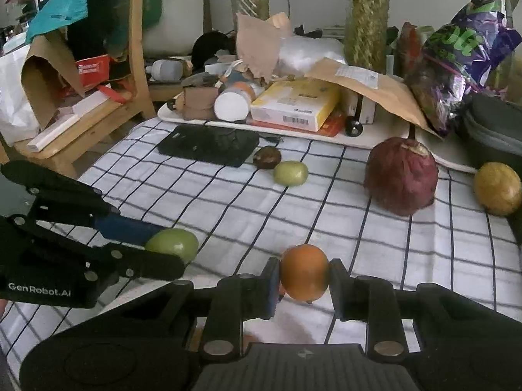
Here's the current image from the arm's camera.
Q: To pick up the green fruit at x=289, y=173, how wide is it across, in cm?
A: Around 3.8 centimeters across.
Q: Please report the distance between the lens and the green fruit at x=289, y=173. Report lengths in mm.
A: About 313 millimeters.
